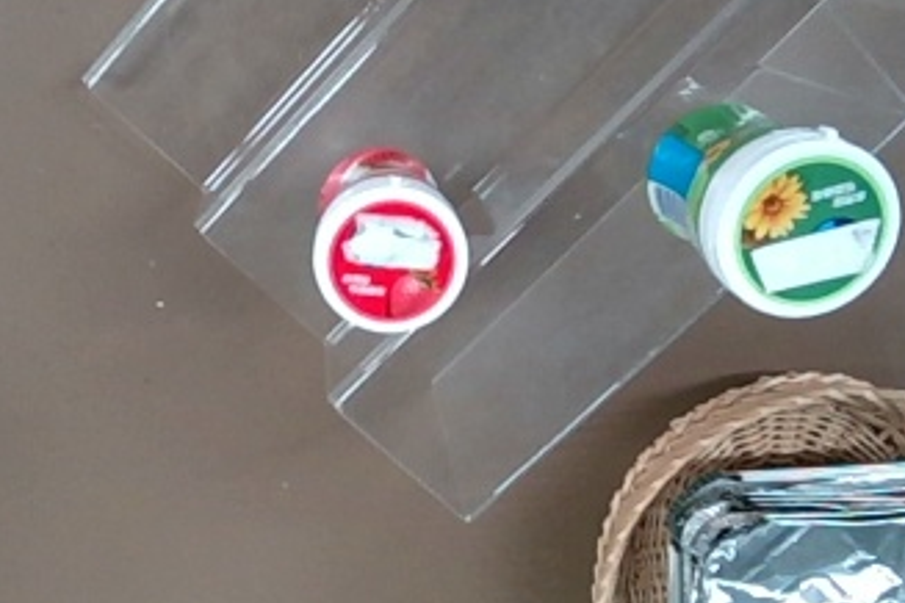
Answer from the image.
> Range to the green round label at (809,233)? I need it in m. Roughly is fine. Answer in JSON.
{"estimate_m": 0.31}
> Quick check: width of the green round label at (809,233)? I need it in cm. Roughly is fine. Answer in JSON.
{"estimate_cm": 4}
